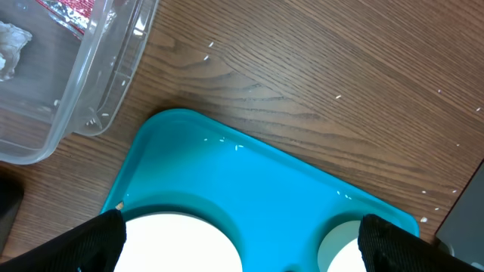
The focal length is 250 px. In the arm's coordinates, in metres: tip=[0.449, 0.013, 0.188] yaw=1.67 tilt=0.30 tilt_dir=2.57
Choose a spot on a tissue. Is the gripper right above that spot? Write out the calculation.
Tissue: pixel (16, 37)
Going straight down, the gripper lands at: (210, 130)
Gap right in the picture ≈ -0.172 m
Gap up in the picture ≈ 0.091 m
Picture right, in the arm's axes = (cos(yaw), sin(yaw)) = (cos(1.67), sin(1.67)) = (-0.099, 0.995)
Picture up, in the arm's axes = (-sin(yaw), cos(yaw)) = (-0.995, -0.099)
Move = gap right × picture right + gap up × picture up = -0.172 × (-0.099, 0.995) + 0.091 × (-0.995, -0.099) = (-0.074, -0.180) m
New position = tip + move = (0.449, 0.013) + (-0.074, -0.180) = (0.375, -0.167) m
Distance to move = √((-0.074)² + (-0.180)²) = 0.195 m
Lined up (within 0.02 m)? 0.195 ≥ 0.02, so no
